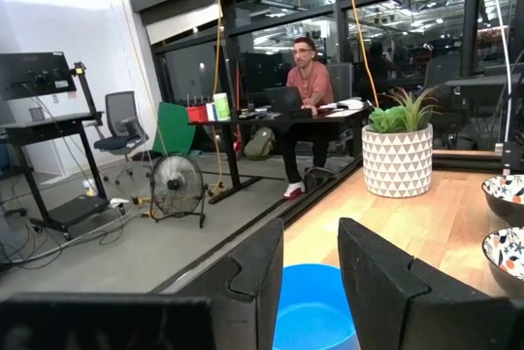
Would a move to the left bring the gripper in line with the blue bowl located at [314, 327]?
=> No
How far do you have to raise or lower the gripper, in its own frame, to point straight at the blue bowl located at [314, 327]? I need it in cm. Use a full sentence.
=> The gripper's vertical error to the blue bowl located at [314, 327], expressed in its own frame, is 20.3 centimeters down.
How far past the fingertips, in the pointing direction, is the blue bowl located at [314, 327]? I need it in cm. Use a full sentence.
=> Along the gripper's pointing direction, the blue bowl located at [314, 327] lies ahead of the fingertips by 15.9 centimeters.
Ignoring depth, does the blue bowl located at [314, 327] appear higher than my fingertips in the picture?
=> No.
